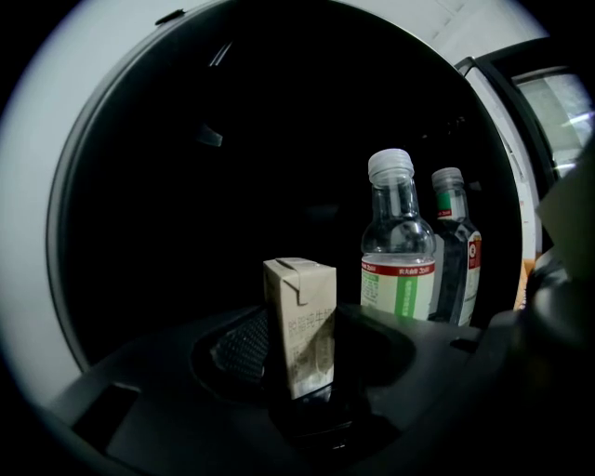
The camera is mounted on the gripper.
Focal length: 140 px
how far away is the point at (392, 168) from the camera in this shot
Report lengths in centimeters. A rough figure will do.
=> 10 centimeters.
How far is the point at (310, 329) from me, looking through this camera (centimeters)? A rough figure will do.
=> 8 centimeters.
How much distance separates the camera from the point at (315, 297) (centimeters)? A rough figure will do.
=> 8 centimeters.
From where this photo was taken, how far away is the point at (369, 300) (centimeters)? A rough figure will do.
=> 10 centimeters.
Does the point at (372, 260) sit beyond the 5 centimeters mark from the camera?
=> Yes.
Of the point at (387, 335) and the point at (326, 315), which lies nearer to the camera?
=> The point at (387, 335).
